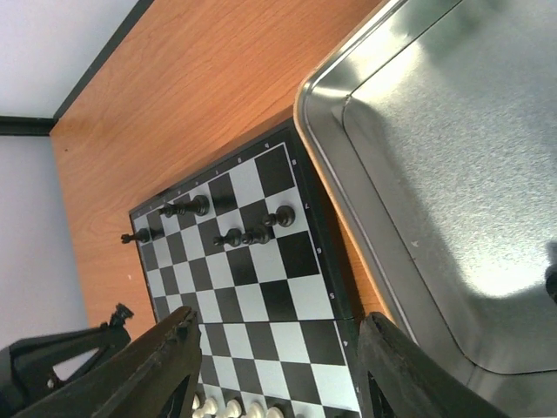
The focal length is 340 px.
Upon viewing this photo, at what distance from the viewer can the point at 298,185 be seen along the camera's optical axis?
0.238 meters

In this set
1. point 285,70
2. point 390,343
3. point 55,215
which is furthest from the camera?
point 55,215

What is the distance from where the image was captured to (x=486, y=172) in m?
0.174

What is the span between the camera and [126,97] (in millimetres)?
419

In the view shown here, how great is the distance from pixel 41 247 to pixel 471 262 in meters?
0.723

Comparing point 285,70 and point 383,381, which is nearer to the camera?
point 383,381

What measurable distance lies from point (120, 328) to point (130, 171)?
0.707 ft

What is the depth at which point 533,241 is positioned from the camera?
6.48 inches

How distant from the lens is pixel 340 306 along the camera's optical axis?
0.745ft

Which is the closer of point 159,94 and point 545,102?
point 545,102

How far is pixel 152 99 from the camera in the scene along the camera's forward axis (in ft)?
1.245

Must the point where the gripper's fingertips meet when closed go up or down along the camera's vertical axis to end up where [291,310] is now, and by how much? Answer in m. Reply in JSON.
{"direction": "down", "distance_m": 0.045}

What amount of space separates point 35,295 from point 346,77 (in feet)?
2.276

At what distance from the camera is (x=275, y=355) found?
0.275 m

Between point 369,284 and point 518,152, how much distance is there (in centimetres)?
11.6

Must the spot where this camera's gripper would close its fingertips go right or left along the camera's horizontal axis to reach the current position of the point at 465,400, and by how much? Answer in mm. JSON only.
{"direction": "right", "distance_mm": 28}

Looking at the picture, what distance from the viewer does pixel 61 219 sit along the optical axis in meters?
0.676

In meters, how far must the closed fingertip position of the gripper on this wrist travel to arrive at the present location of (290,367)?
0.193

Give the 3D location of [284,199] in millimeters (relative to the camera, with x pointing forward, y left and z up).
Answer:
(248, -4, 5)

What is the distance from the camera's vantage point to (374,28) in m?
0.158

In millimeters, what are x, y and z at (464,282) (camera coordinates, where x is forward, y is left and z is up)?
(188, -103, -42)

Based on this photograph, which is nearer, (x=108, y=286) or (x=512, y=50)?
(x=512, y=50)

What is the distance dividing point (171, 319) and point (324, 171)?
0.119 meters

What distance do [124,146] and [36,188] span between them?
1.146 feet

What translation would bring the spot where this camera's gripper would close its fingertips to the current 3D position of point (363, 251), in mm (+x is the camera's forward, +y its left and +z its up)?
(73, -41, 11)

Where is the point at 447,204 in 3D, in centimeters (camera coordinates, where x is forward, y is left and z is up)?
(18.8, -9.4, 0.2)

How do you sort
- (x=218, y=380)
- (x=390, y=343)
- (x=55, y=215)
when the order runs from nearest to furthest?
(x=390, y=343) → (x=218, y=380) → (x=55, y=215)
